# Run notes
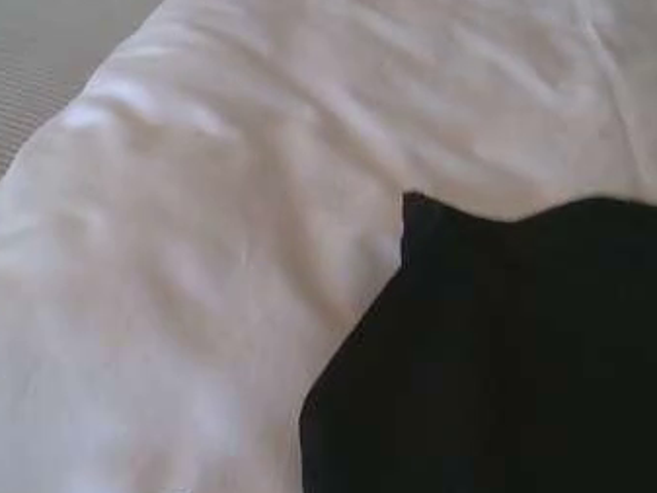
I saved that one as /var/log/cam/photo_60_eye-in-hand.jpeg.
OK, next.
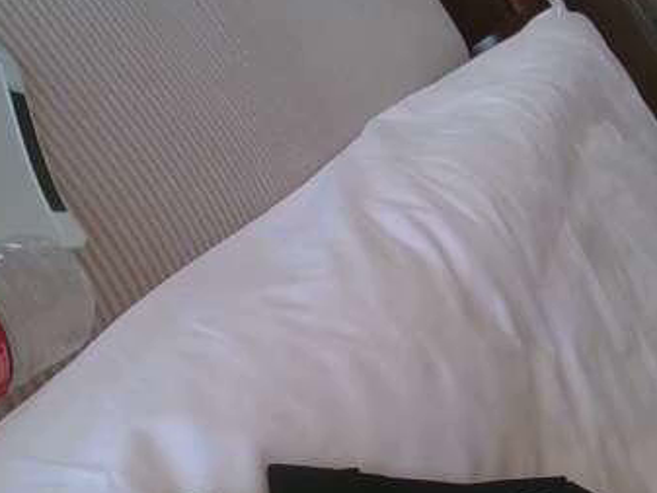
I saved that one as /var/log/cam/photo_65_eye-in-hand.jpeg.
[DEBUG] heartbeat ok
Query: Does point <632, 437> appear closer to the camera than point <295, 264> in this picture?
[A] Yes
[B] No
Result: B
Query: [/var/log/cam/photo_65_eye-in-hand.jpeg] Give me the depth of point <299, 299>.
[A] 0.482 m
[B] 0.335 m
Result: B
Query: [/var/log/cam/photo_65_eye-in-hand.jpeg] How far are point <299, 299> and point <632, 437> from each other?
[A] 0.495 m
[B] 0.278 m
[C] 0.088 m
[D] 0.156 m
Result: B
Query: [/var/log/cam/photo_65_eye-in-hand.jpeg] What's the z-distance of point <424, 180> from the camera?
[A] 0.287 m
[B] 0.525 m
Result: B
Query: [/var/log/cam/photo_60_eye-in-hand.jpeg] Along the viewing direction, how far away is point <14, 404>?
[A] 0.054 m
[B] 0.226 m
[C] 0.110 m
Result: B
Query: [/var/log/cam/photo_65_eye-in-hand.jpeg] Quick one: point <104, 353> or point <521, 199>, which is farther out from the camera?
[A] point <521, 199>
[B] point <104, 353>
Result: A
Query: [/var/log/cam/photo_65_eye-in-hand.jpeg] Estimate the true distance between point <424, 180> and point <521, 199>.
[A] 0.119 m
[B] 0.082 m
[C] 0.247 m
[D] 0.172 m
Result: B
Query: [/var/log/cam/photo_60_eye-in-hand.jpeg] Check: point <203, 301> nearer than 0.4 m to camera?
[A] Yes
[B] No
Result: A
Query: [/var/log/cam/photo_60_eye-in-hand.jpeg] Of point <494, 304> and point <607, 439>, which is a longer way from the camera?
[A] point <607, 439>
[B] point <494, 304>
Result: B
